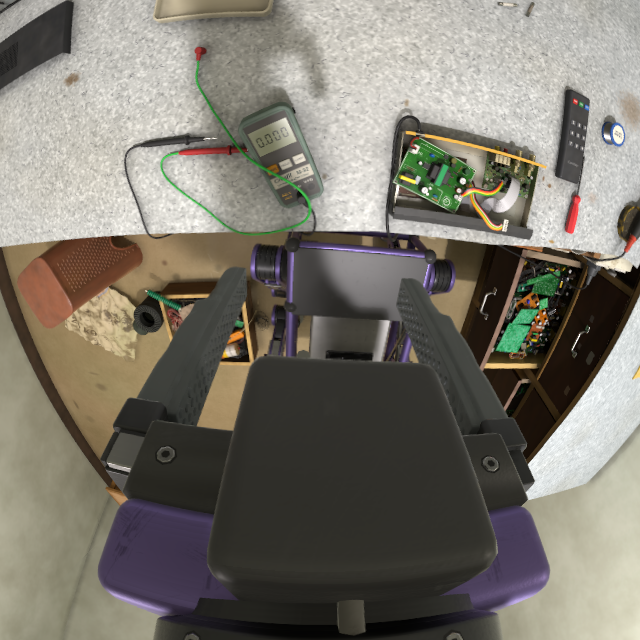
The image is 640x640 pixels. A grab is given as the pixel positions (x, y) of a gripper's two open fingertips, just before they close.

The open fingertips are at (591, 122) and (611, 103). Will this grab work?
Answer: No

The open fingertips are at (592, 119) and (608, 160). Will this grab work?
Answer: No

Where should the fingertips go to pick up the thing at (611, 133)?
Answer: [[609, 115], [610, 150]]

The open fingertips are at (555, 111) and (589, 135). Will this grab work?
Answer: Yes

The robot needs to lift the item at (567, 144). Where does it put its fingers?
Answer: [[552, 121], [589, 134]]

